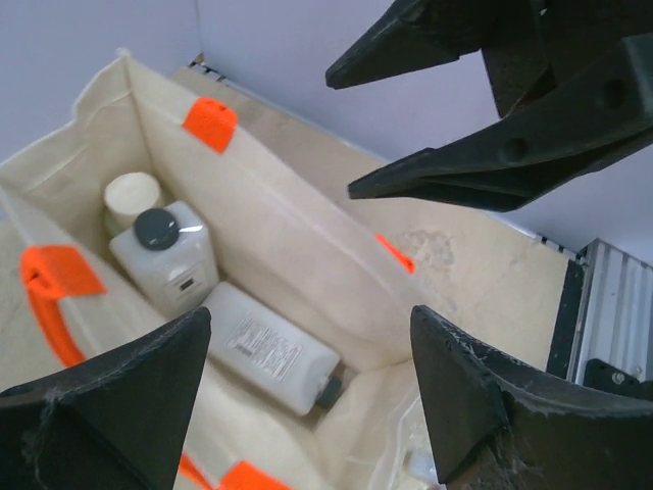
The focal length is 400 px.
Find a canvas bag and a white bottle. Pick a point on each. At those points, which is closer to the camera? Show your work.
Canvas bag: pixel (287, 245), depth ≈ 34.0 cm
White bottle: pixel (255, 342), depth ≈ 42.8 cm
Depths: 34.0 < 42.8
Answer: canvas bag
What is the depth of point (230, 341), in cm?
42.5
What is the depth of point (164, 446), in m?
0.105
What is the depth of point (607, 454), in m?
0.049
